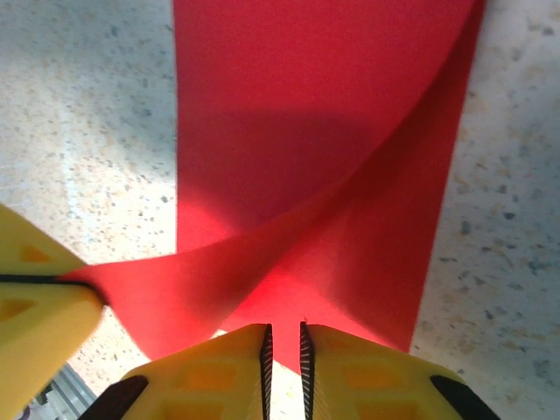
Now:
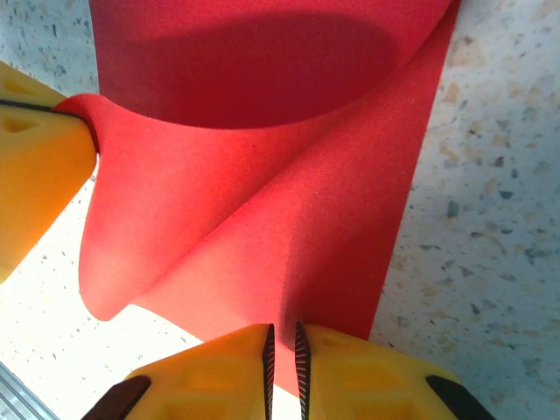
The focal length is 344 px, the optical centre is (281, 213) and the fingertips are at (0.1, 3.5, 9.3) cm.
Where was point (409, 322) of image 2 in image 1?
[432, 326]
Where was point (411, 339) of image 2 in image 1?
[434, 341]
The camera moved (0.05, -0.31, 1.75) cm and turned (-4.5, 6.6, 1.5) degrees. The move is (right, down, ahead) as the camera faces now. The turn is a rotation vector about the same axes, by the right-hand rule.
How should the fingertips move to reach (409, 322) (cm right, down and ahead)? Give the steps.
Same point in image 1: (432, 326)
Lens distortion: small
Without the rotation = (432, 326) rotated by (4.5, -6.6, -1.5) degrees = (387, 289)
Parallax in y = 289 − 322 = -33 px
Pixels from centre = 289 − 213 = 76 px
Depth = (focal length × move down − pixels from centre × move ahead) / parallax = (344 × (-0.31) − 76 × 1.75) / (-33) = (-106.64 − 133) / (-33) = -239.64 / (-33) = 7.3 cm
Right of the camera = (x − centre x) × depth / focal length = (409 − 281) × 7.3 / 344 = 2.7 cm
Down from the camera = (y − centre y) × depth / focal length = (322 − 213) × 7.3 / 344 = 2.3 cm
From the fingertips = (right, down, depth) − fingertips = (2.7, 2.3, 7.3) − (0.1, 3.5, 9.3) = (2.6, -1.2, -2.0) cm
Would closing now pinch that exact spot? no
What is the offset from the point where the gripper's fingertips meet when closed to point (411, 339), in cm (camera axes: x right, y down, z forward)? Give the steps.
Same point in image 1: (434, 341)
Lens distortion: small
Without the rotation = (434, 341) rotated by (4.5, -6.6, -1.5) degrees = (388, 303)
Parallax in y = 303 − 339 = -36 px
Pixels from centre = 303 − 213 = 90 px
Depth = (focal length × move down − pixels from centre × move ahead) / parallax = (344 × (-0.31) − 90 × 1.75) / (-36) = (-106.64 − 157.5) / (-36) = -264.14 / (-36) = 7.3 cm
Right of the camera = (x − centre x) × depth / focal length = (411 − 281) × 7.3 / 344 = 2.8 cm
Down from the camera = (y − centre y) × depth / focal length = (339 − 213) × 7.3 / 344 = 2.7 cm
From the fingertips = (right, down, depth) − fingertips = (2.8, 2.7, 7.3) − (0.1, 3.5, 9.3) = (2.7, -0.8, -2.0) cm
Would closing now pinch that exact spot? maybe
